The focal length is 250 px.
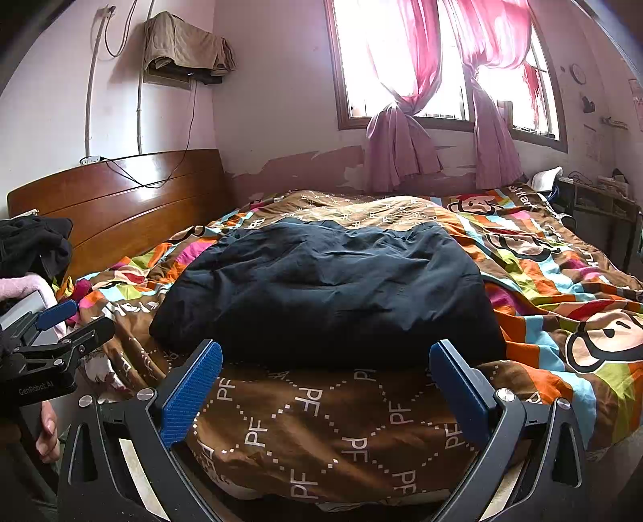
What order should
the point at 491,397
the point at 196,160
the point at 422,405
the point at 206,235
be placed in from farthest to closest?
the point at 196,160
the point at 206,235
the point at 422,405
the point at 491,397

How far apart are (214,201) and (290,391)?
5.238 feet

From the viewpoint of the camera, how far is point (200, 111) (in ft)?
4.446

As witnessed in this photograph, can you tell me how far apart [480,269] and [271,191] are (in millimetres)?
1537

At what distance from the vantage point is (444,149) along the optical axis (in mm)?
1291

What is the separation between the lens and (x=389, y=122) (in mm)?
1257

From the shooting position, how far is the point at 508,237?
2.221ft

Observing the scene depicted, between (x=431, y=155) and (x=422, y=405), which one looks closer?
(x=422, y=405)

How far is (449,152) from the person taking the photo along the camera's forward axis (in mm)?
1288

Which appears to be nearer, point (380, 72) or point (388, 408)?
point (388, 408)

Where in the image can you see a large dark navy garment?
(330, 293)

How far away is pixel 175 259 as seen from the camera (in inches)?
30.97

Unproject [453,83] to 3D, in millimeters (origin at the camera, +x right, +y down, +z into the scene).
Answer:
(871, -1259, 1124)

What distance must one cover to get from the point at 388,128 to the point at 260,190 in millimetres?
985

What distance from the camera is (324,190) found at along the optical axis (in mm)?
1602

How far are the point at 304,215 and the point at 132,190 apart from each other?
2.806 ft

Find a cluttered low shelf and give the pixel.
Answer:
(595,205)

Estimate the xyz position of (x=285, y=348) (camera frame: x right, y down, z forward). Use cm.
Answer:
(-4.7, 9.5, 29.3)

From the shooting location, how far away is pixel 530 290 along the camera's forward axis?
0.447m
